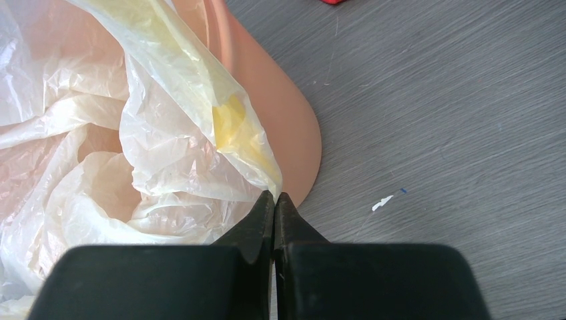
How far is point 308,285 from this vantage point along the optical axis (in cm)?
3.3

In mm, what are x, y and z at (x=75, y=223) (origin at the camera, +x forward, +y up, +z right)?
(188, -40, -135)

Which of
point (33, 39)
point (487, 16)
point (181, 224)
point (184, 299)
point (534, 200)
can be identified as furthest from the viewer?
point (487, 16)

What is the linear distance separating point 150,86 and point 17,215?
136mm

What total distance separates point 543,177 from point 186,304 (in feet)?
1.18

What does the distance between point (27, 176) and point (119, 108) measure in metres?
0.08

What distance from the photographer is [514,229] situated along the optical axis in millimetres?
278

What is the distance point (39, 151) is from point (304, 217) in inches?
10.84

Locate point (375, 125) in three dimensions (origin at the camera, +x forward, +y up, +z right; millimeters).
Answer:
(347, 46, 115)

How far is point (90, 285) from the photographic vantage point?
0.03 m

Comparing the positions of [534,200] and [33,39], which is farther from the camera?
[534,200]

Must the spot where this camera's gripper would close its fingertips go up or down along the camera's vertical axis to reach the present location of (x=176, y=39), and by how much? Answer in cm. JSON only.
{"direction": "up", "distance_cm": 7.6}

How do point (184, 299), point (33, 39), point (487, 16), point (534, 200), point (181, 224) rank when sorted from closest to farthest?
1. point (184, 299)
2. point (181, 224)
3. point (33, 39)
4. point (534, 200)
5. point (487, 16)

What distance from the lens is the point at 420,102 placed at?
32.9 centimetres

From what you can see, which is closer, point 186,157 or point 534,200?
point 186,157

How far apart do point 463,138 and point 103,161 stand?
0.34 meters

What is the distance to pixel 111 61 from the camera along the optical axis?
0.22 metres

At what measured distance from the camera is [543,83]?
0.928 feet

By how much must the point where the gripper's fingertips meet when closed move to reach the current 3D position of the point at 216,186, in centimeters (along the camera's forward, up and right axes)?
(2.1, 0.5, -3.4)

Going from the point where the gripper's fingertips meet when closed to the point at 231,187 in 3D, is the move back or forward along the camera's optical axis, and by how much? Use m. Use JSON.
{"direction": "forward", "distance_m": 0.020}

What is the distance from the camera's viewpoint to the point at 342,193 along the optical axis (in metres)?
0.35

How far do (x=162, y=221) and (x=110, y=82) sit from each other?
125 mm

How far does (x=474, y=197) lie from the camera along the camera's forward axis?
0.29 meters

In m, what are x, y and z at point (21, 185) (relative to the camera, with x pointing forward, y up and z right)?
(0.210, -0.016, -0.190)

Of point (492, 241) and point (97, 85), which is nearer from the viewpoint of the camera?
point (97, 85)

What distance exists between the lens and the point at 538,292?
0.27m

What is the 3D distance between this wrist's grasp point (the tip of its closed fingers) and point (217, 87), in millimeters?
61
